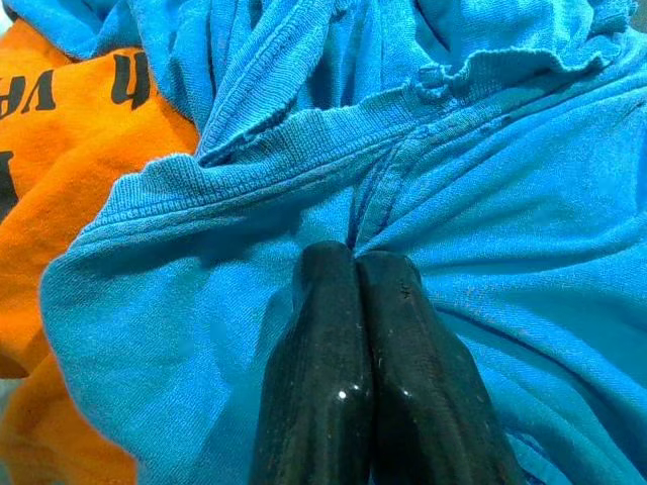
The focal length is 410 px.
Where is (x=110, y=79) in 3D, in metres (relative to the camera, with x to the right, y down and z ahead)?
(-0.068, -0.051, 0.127)

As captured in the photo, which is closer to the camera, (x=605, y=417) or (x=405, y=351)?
(x=405, y=351)

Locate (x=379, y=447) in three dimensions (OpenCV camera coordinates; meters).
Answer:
(0.008, 0.030, 0.060)

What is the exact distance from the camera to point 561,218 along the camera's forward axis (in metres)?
0.104

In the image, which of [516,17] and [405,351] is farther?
[516,17]

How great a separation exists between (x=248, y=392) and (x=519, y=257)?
7.3 cm

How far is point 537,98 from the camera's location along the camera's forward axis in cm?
10.8

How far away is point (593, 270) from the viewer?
0.323 feet

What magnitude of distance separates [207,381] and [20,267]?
0.213 ft

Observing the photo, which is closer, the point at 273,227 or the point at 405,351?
the point at 405,351

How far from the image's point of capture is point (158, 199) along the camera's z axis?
0.299 ft

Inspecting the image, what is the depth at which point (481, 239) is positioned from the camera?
0.105 meters

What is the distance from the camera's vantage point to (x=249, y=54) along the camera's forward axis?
0.331 ft

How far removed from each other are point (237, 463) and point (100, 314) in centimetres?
4.4

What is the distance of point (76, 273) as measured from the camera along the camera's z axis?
0.088 metres

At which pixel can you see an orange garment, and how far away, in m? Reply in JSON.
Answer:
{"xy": [91, 152], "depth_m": 0.113}

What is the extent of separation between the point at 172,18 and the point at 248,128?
56mm

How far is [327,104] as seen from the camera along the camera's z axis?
0.113 metres

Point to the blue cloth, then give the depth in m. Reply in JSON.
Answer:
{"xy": [486, 201], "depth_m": 0.104}
